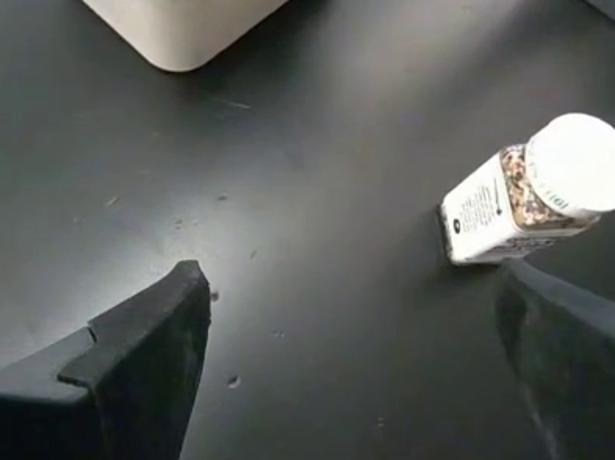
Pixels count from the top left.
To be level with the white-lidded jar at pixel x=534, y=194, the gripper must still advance 11.3 cm.
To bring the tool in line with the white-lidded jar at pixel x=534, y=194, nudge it right.
